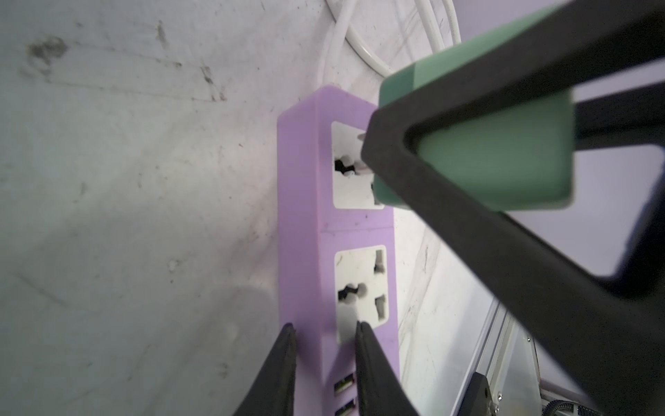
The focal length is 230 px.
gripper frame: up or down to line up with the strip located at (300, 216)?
up
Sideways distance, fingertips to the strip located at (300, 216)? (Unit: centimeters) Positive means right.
-1.0
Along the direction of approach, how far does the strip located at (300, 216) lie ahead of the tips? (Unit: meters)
0.023
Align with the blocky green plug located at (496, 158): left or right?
right
